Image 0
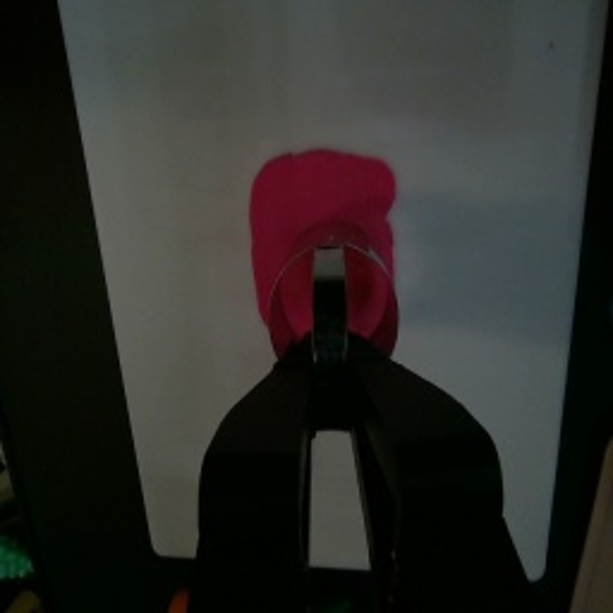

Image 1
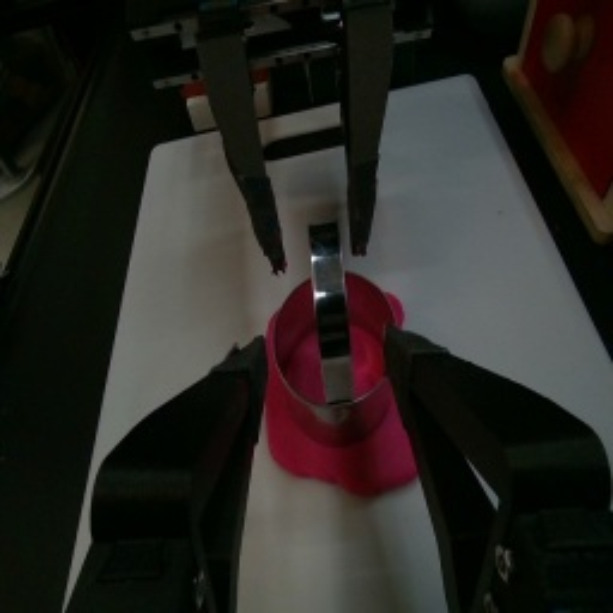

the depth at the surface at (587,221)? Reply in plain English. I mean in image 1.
Depth: 219 mm.

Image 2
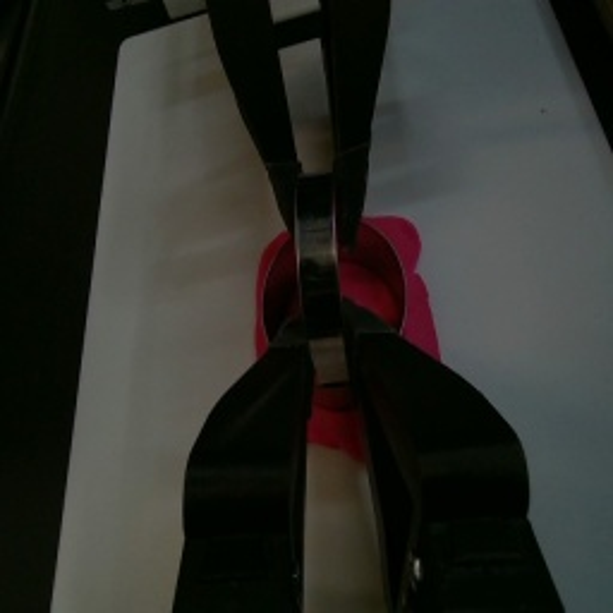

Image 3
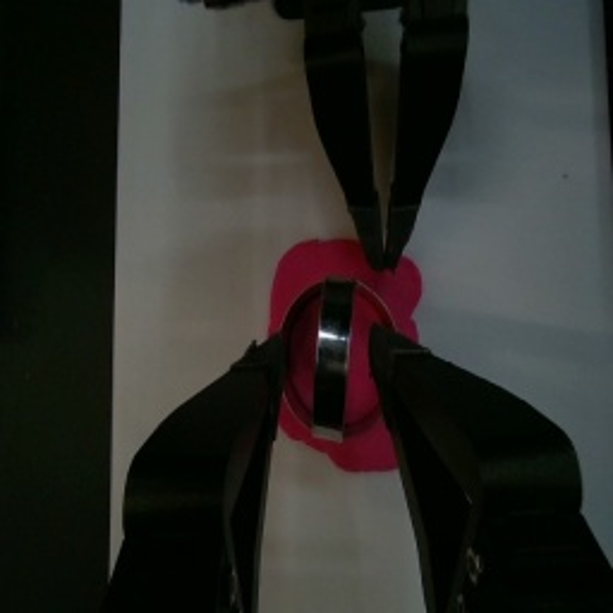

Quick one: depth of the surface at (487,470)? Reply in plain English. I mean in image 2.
Estimated at 70 mm.

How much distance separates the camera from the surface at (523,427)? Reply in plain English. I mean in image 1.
Roughly 76 mm from the viewpoint.

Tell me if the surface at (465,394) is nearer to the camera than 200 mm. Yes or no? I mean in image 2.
Yes

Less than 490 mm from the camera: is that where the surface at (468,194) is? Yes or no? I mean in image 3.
Yes

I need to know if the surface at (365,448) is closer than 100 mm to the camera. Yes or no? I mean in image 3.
No

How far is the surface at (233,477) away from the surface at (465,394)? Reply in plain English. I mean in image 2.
Around 56 mm.

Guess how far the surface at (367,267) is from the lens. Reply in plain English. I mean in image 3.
Estimated at 211 mm.

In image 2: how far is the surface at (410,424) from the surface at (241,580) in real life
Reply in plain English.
The distance is about 41 mm.

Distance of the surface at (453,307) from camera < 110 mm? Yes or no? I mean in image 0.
No

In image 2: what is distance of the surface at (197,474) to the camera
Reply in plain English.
Estimated at 72 mm.

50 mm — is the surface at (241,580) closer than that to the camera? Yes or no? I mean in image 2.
No

